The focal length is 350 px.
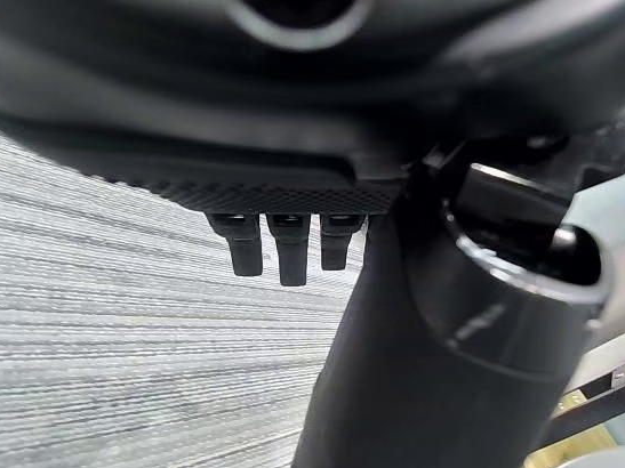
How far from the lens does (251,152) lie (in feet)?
0.20

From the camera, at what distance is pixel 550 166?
59mm

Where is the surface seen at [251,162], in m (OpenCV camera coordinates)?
(-0.011, -0.013, 0.064)

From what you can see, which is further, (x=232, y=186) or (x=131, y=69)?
(x=232, y=186)

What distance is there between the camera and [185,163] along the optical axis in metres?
0.06

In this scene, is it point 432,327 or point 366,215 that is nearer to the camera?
point 432,327

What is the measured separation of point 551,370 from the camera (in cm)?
5.8

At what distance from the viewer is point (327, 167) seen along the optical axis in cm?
6.5

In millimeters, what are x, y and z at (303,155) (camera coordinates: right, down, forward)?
(-2, -14, 63)

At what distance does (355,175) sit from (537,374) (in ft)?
0.16

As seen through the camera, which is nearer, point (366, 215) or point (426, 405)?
point (426, 405)

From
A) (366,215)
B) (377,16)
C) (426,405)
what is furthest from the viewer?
(366,215)

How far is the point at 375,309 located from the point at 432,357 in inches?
0.58

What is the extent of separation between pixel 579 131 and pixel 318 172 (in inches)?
1.83

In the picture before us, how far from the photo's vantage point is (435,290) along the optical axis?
2.42 inches

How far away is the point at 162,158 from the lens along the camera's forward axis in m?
0.06

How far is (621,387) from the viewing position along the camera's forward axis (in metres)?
0.43

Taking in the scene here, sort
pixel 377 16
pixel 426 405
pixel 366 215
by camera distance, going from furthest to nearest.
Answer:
1. pixel 366 215
2. pixel 426 405
3. pixel 377 16

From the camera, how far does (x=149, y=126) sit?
5.7cm

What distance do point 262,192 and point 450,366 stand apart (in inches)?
2.09

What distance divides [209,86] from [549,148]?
58mm

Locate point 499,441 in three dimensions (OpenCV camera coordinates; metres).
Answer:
(0.036, 0.040, 0.063)

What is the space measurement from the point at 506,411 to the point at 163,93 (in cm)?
7.9
